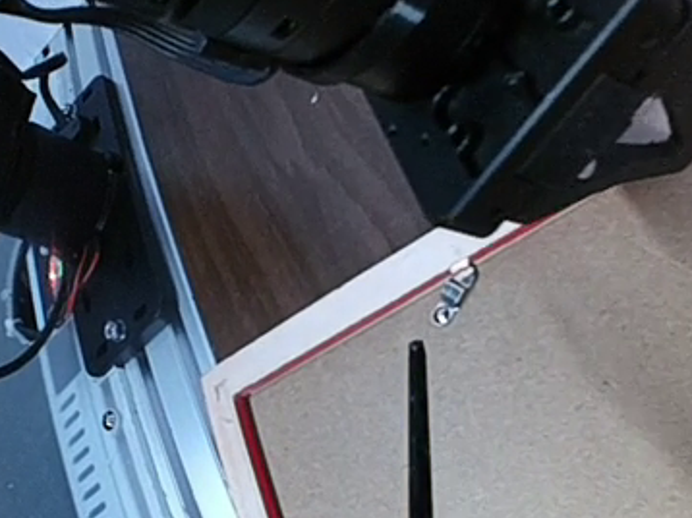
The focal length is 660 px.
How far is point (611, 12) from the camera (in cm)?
10.2
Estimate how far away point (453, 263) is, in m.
0.231
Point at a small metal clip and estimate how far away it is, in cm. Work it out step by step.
Location: (462, 279)
Edges: (439, 325), (471, 261)
Size in the image = sqrt((471 - 439)**2 + (325 - 261)**2) = 72 px
Real size ~ 2.5 cm
Depth = focal length * real size / size in the image = 660 * 2.5 / 72 = 22.9 cm
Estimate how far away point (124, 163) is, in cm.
35.2
